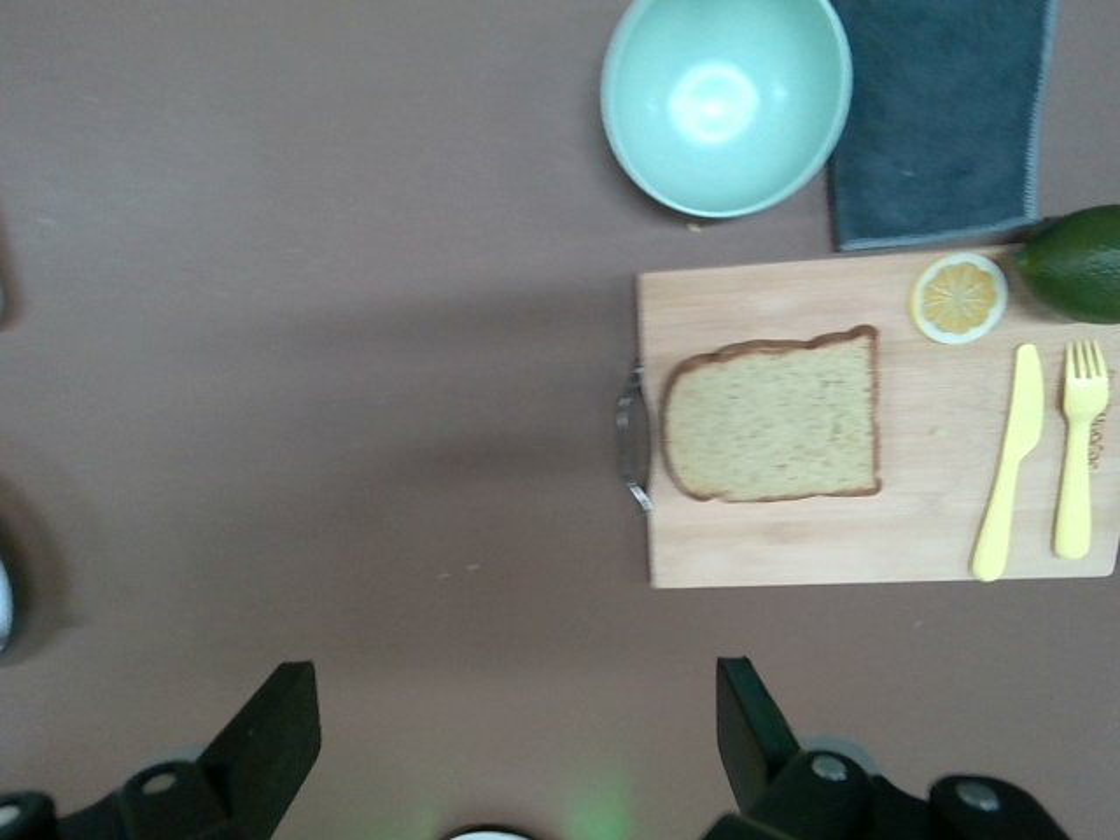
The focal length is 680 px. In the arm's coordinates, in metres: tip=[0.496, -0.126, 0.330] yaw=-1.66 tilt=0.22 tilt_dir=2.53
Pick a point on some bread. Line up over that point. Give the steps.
Bread: at (767, 420)
Spot straight below the gripper: (595, 366)
Error right in the picture ≈ 0.117 m
Error up in the picture ≈ -0.029 m
Picture right, in the arm's axes = (cos(yaw), sin(yaw)) = (cos(-1.66), sin(-1.66)) = (-0.089, -0.996)
Picture up, in the arm's axes = (-sin(yaw), cos(yaw)) = (0.996, -0.089)
Move = error right × picture right + error up × picture up = 0.117 × (-0.089, -0.996) + (-0.029) × (0.996, -0.089) = (-0.039, -0.114) m
Goal = tip + move = (0.496, -0.126) + (-0.039, -0.114) = (0.457, -0.240) m
Distance to move = √((-0.039)² + (-0.114)²) = 0.120 m
Already lined up (within 0.02 m)? 0.120 ≥ 0.02, so no
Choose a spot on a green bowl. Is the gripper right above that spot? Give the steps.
Green bowl: at (725, 91)
Spot straight below the gripper: (595, 366)
Error right in the picture ≈ 0.079 m
Error up in the picture ≈ 0.176 m
Picture right, in the arm's axes = (cos(yaw), sin(yaw)) = (cos(-1.66), sin(-1.66)) = (-0.089, -0.996)
Picture up, in the arm's axes = (-sin(yaw), cos(yaw)) = (0.996, -0.089)
Move = error right × picture right + error up × picture up = 0.079 × (-0.089, -0.996) + 0.176 × (0.996, -0.089) = (0.168, -0.094) m
Goal = tip + move = (0.496, -0.126) + (0.168, -0.094) = (0.664, -0.220) m
Distance to move = √(0.168² + (-0.094)²) = 0.193 m
Lined up (within 0.02 m)? 0.193 ≥ 0.02, so no
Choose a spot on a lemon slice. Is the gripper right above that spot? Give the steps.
Lemon slice: at (958, 298)
Spot straight below the gripper: (595, 366)
Error right in the picture ≈ 0.233 m
Error up in the picture ≈ 0.052 m
Picture right, in the arm's axes = (cos(yaw), sin(yaw)) = (cos(-1.66), sin(-1.66)) = (-0.089, -0.996)
Picture up, in the arm's axes = (-sin(yaw), cos(yaw)) = (0.996, -0.089)
Move = error right × picture right + error up × picture up = 0.233 × (-0.089, -0.996) + 0.052 × (0.996, -0.089) = (0.031, -0.237) m
Goal = tip + move = (0.496, -0.126) + (0.031, -0.237) = (0.527, -0.363) m
Distance to move = √(0.031² + (-0.237)²) = 0.239 m
Lined up (within 0.02 m)? 0.239 ≥ 0.02, so no
